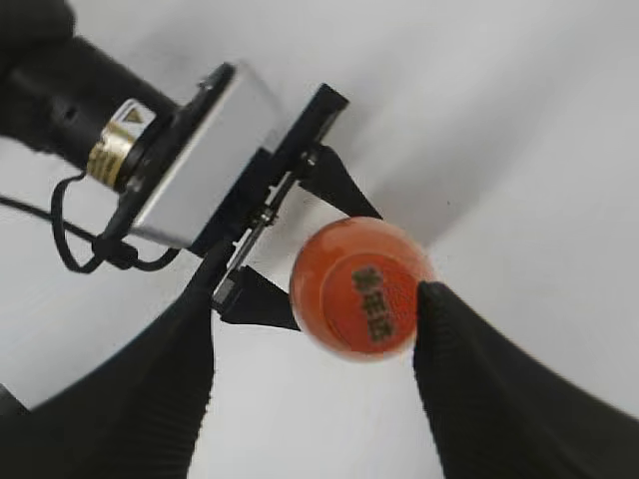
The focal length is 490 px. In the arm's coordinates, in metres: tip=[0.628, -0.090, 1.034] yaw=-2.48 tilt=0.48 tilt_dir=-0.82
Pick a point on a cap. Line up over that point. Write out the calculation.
Cap: pixel (367, 289)
Spot straight below the gripper: (319, 308)
Offset right in the image ≈ 0.015 m
Offset up in the image ≈ 0.006 m
Image right, in the arm's axes = (cos(yaw), sin(yaw)) = (cos(-2.48), sin(-2.48)) = (-0.789, -0.614)
Image up, in the arm's axes = (-sin(yaw), cos(yaw)) = (0.614, -0.789)
Move = offset right * image right + offset up * image up = 0.015 * (-0.789, -0.614) + 0.006 * (0.614, -0.789) = (-0.008, -0.014) m
New position = tip + move = (0.628, -0.090) + (-0.008, -0.014) = (0.620, -0.104) m
Length of the move = sqrt((-0.008)^2 + (-0.014)^2) = 0.016 m
Lined up before the move (within 0.02 m)? 0.016 < 0.02, so yes
